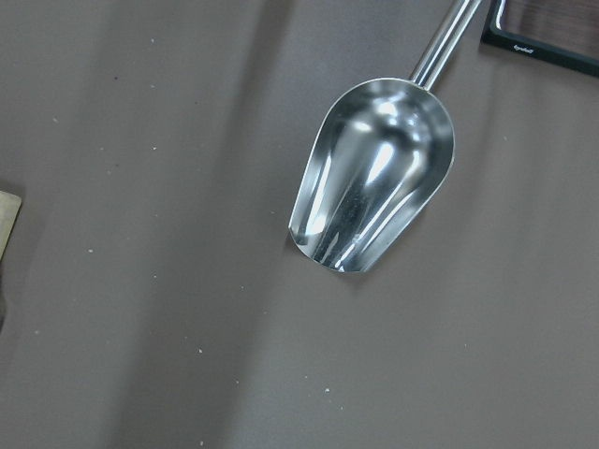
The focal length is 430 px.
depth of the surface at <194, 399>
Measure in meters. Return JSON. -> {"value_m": 0.33}
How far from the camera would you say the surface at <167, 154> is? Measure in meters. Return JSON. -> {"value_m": 0.35}
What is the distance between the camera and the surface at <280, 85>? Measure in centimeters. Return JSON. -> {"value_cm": 36}
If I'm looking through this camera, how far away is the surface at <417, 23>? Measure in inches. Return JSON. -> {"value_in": 14}
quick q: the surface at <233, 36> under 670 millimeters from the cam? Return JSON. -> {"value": true}
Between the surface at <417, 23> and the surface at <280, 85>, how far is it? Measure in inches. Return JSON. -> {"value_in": 5}
